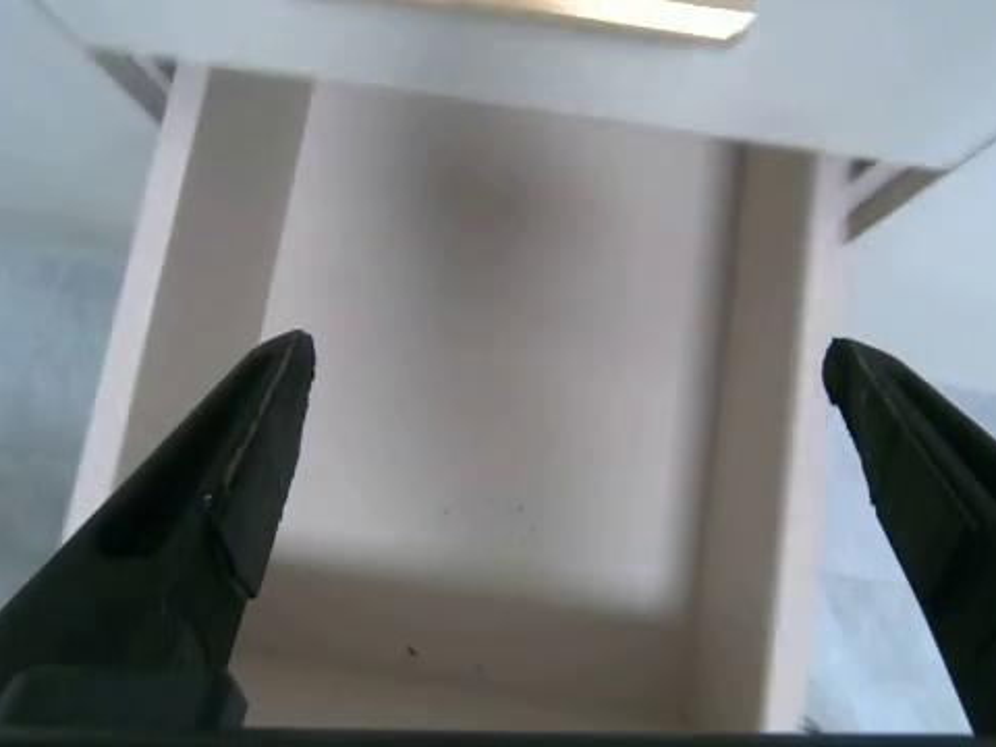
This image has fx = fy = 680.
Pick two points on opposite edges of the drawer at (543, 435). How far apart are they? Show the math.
Physical size ≈ 35.7 cm
Opposite edges: (103, 379), (823, 471)
Size in the image = √((823 − 103)² + (471 − 379)²) = 726 px
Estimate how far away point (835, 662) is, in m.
0.83
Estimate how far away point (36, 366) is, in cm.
88.6
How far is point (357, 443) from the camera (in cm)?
46.2
